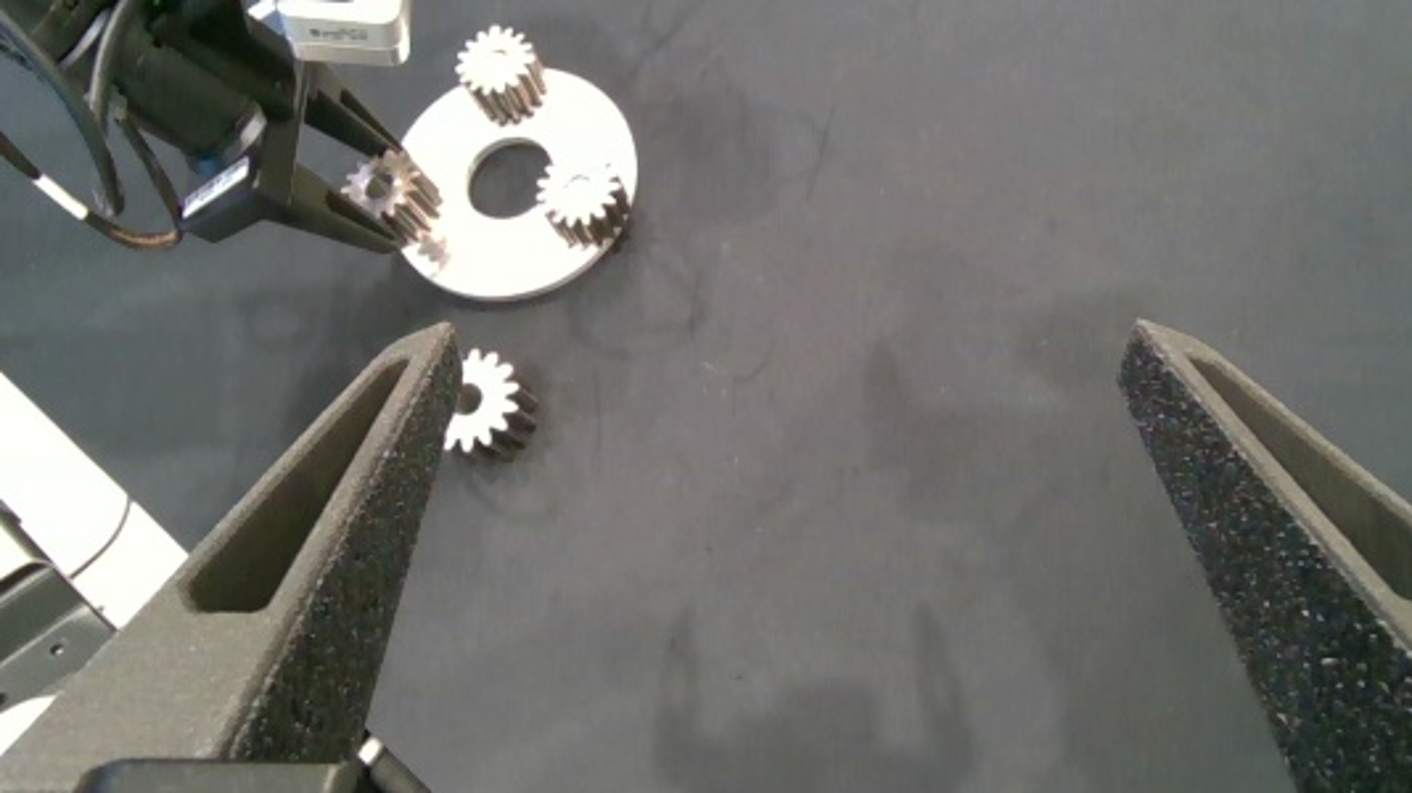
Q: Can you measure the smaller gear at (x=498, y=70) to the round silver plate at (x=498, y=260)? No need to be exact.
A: approximately 11 cm
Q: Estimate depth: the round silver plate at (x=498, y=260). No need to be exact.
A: approximately 45 cm
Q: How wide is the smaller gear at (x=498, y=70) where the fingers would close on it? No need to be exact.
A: approximately 4 cm
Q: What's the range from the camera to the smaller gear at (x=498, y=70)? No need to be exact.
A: approximately 47 cm
